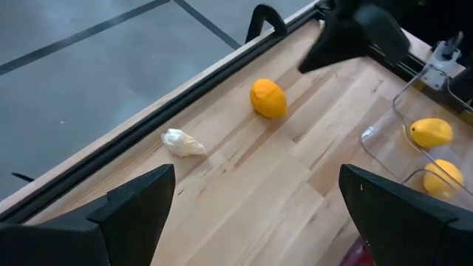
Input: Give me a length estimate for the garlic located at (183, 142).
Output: 5.9 centimeters
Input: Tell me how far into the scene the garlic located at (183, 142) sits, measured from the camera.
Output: 35.9 centimeters
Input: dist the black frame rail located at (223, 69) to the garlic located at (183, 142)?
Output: 18.0 centimeters
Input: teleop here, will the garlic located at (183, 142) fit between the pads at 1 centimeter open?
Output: no
